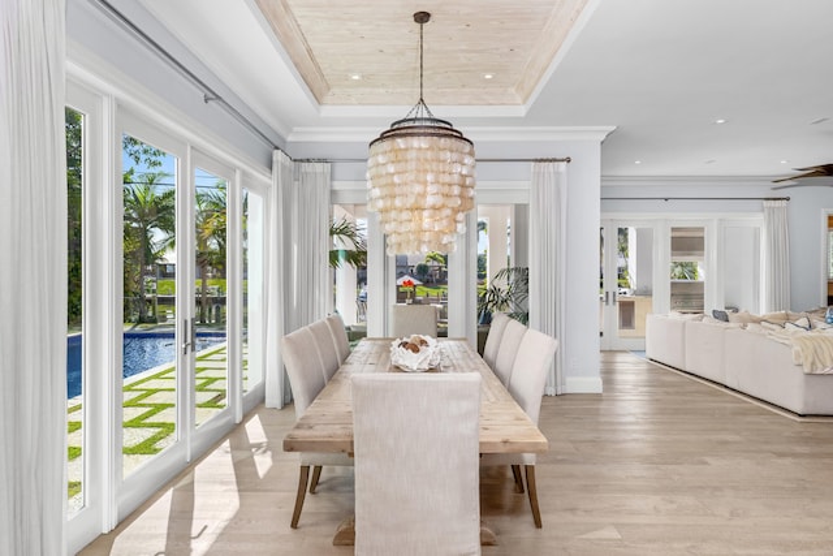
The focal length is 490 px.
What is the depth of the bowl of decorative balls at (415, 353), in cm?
285.0
